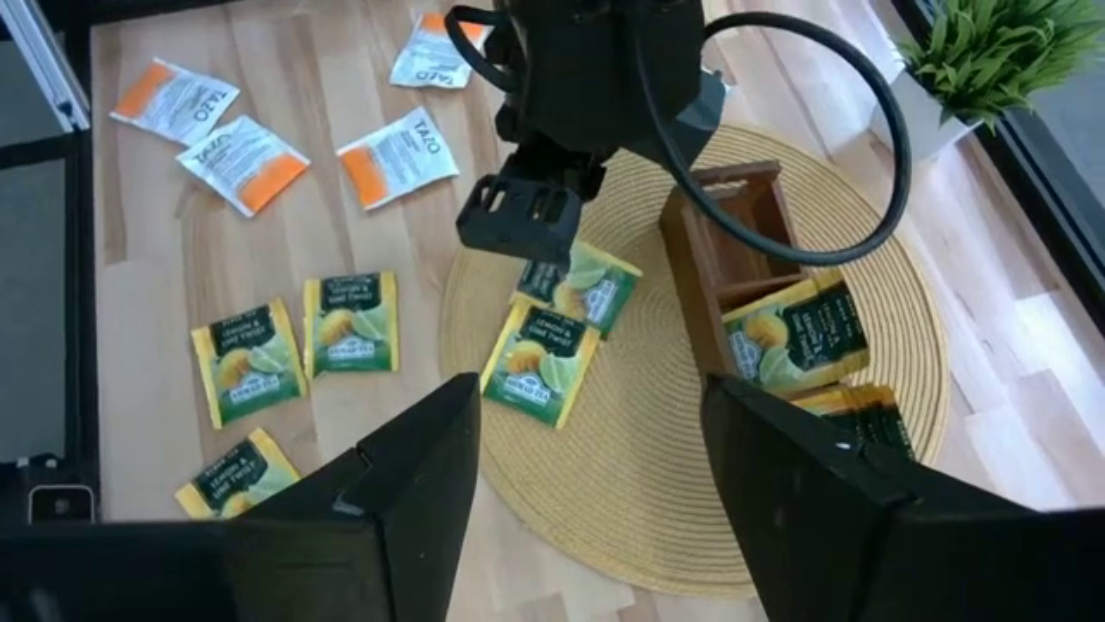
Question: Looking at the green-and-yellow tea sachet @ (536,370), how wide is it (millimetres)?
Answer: 65 mm

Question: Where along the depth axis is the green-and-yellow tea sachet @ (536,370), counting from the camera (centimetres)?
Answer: 39.5 cm

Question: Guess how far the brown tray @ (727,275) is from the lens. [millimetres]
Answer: 409 mm

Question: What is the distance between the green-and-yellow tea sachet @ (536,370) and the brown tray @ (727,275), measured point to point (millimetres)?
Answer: 155 mm

